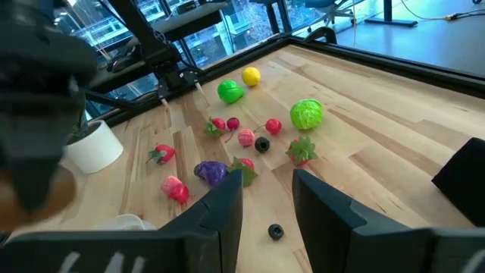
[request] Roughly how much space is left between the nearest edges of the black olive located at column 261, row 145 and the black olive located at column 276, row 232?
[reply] 13.2 cm
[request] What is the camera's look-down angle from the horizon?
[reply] 32°
